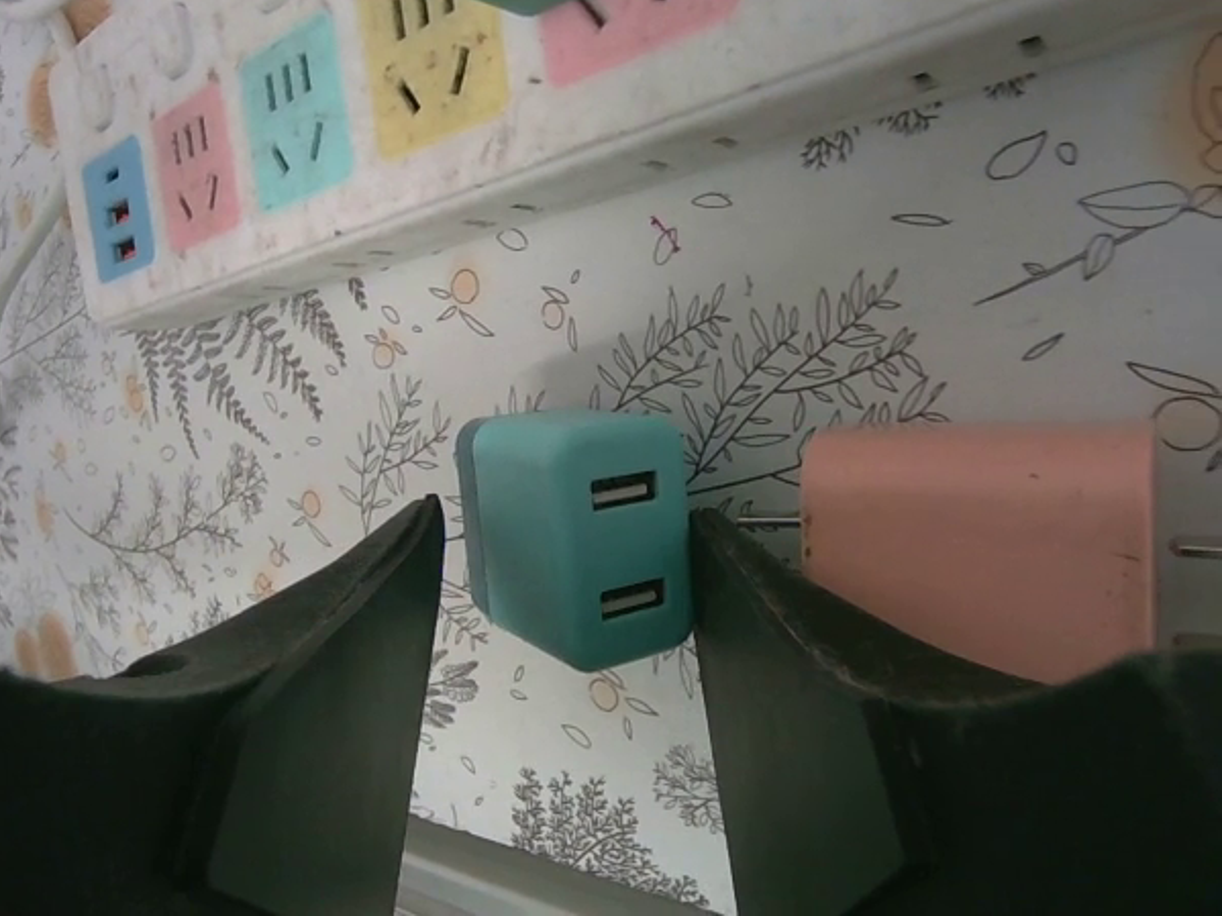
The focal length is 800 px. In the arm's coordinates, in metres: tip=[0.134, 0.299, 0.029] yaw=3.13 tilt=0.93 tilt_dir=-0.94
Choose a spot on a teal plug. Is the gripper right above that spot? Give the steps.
Teal plug: at (590, 529)
Spot straight below the gripper: (563, 526)
Gap right in the image: about 0.018 m
Gap up in the image: about 0.007 m
Image right, in the arm's axes = (cos(yaw), sin(yaw)) = (cos(3.13), sin(3.13)) = (-1.000, 0.012)
Image up, in the arm's axes = (-sin(yaw), cos(yaw)) = (-0.012, -1.000)
Move = gap right * image right + gap up * image up = 0.018 * (-1.000, 0.012) + 0.007 * (-0.012, -1.000) = (-0.018, -0.007) m
New position = tip + move = (0.134, 0.299) + (-0.018, -0.007) = (0.116, 0.292) m
Distance to move = sqrt((-0.018)^2 + (-0.007)^2) = 0.019 m
Lined up (within 0.02 m)? 0.019 < 0.02, so yes
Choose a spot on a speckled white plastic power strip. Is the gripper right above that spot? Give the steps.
Speckled white plastic power strip: at (590, 123)
Spot straight below the gripper: (563, 526)
Gap right in the image: about 0.012 m
Gap up in the image: about 0.069 m
Image right, in the arm's axes = (cos(yaw), sin(yaw)) = (cos(3.13), sin(3.13)) = (-1.000, 0.012)
Image up, in the arm's axes = (-sin(yaw), cos(yaw)) = (-0.012, -1.000)
Move = gap right * image right + gap up * image up = 0.012 * (-1.000, 0.012) + 0.069 * (-0.012, -1.000) = (-0.013, -0.069) m
New position = tip + move = (0.134, 0.299) + (-0.013, -0.069) = (0.121, 0.230) m
Distance to move = sqrt((-0.013)^2 + (-0.069)^2) = 0.070 m
Lined up (within 0.02 m)? 0.070 >= 0.02, so no
